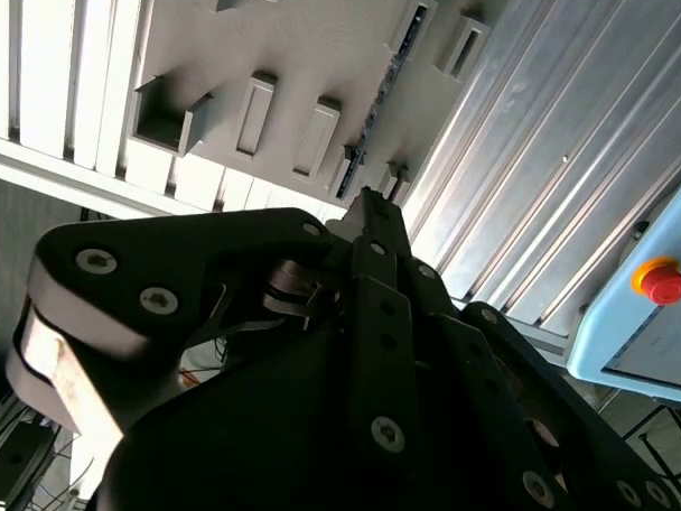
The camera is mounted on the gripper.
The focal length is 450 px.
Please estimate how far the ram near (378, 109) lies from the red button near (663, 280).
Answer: I'd say 9.8 in.
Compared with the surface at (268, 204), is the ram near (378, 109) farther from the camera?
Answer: No.
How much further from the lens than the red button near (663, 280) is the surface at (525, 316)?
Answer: By about 3.8 in.
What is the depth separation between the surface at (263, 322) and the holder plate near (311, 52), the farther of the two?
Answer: Just about 7.1 in.
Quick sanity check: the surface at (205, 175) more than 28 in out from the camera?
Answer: No.
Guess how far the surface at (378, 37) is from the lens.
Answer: The depth is 11.3 in.
